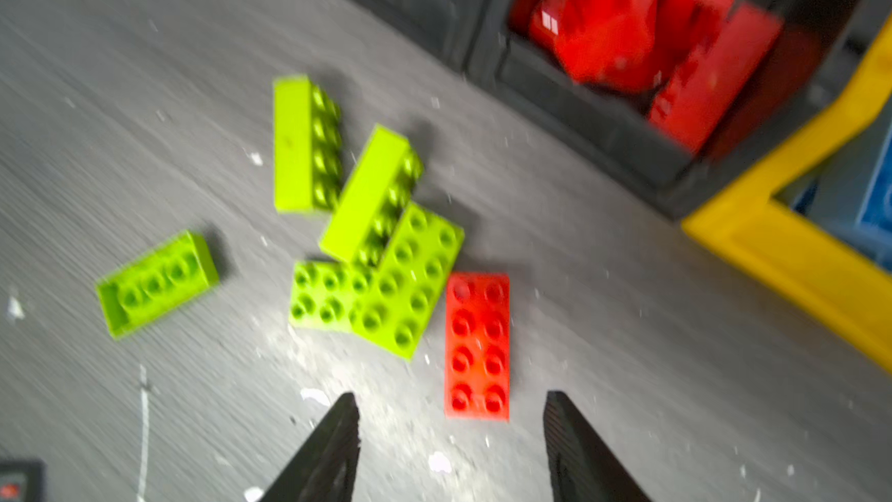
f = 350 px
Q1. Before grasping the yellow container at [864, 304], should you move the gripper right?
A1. Yep.

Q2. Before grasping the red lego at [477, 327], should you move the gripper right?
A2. Yep.

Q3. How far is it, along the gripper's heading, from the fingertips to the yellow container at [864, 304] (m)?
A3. 0.043 metres.

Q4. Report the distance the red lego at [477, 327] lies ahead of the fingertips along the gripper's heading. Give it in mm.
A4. 66 millimetres.

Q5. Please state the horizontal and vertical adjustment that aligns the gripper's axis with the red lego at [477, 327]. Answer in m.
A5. 0.012 metres right; 0.036 metres down.

